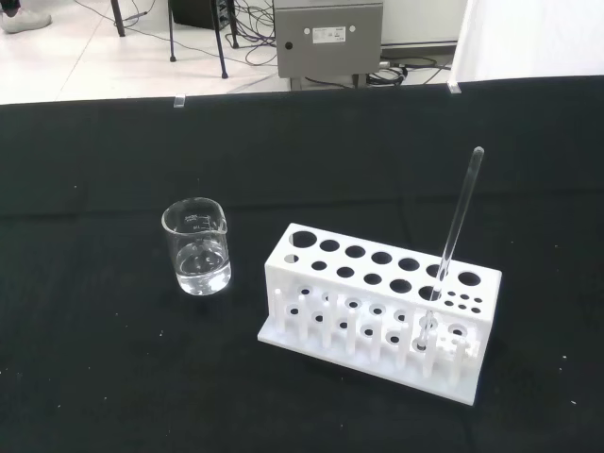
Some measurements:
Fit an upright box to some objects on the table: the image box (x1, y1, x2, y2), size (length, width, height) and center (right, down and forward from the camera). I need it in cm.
- white test tube rack: [259, 224, 501, 405]; [22.9, 11.7, 9.0]; [7.7, 8.2, 60.2] cm
- glass beaker: [161, 197, 231, 295]; [6.8, 6.5, 9.8]; [-11.9, 2.6, 67.0] cm

